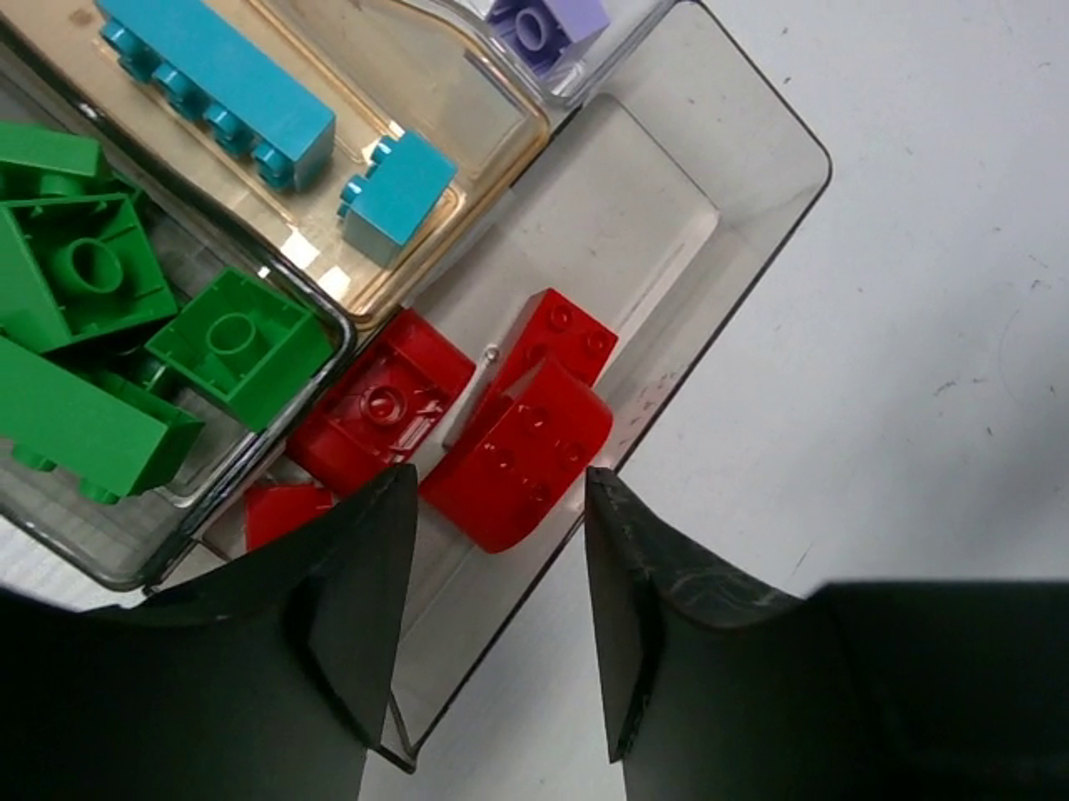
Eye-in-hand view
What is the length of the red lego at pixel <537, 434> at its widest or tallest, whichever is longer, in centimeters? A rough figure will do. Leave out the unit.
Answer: 6
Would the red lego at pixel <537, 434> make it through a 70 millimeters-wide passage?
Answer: Yep
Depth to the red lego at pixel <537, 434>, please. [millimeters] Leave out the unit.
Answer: 198
